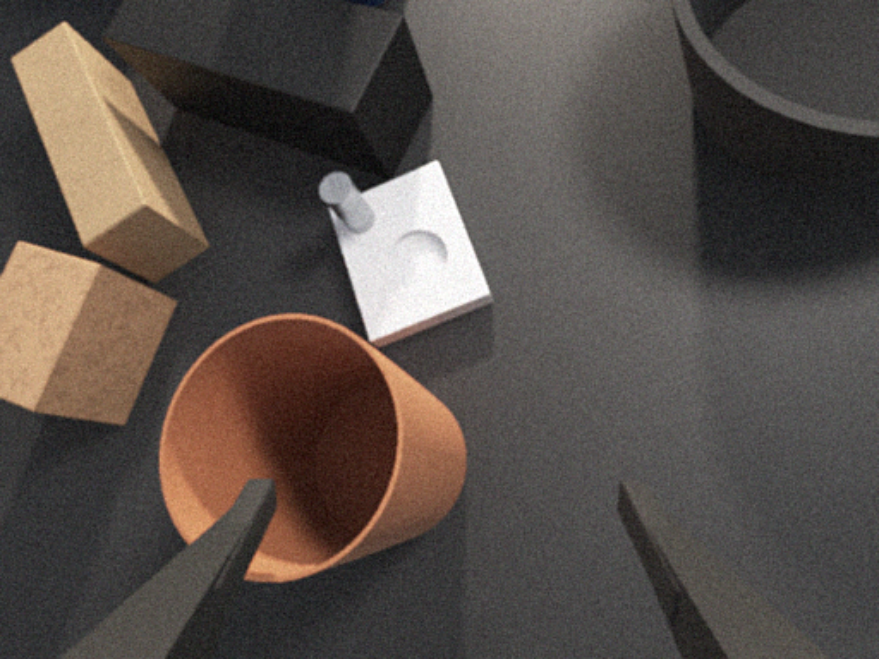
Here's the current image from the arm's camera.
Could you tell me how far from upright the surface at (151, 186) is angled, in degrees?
0 degrees
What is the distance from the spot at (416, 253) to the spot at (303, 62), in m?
0.088 meters
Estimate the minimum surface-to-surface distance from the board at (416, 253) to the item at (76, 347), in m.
0.087 meters
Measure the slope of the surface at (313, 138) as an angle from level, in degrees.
90 degrees
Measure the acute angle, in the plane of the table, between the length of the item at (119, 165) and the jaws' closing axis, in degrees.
59 degrees
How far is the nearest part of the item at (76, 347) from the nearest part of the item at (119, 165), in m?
0.006 meters
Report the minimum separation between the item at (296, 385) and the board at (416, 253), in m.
0.017 meters
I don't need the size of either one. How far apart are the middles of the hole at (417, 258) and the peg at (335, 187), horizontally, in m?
0.033 meters
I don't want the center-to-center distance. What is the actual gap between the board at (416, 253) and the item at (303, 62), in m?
0.007 meters
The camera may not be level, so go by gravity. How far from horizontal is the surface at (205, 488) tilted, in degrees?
89 degrees
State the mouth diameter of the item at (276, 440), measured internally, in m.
0.064 meters
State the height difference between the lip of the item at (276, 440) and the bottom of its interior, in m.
0.091 meters
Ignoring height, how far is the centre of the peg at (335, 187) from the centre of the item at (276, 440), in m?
0.104 meters
